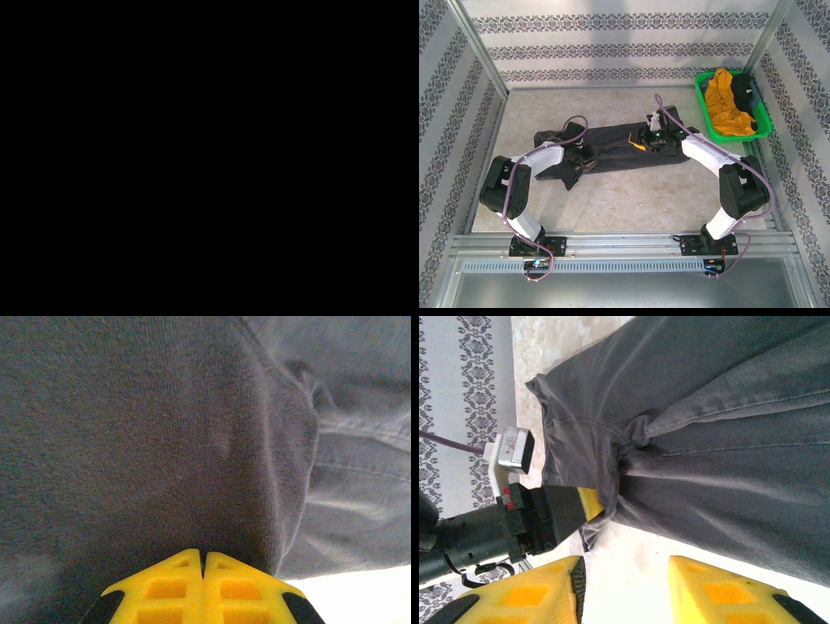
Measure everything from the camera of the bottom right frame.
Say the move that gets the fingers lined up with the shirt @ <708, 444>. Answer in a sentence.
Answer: I'd say 71mm right and 1mm up.
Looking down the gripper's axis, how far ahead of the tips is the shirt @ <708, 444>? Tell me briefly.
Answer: 134mm along the approach axis.
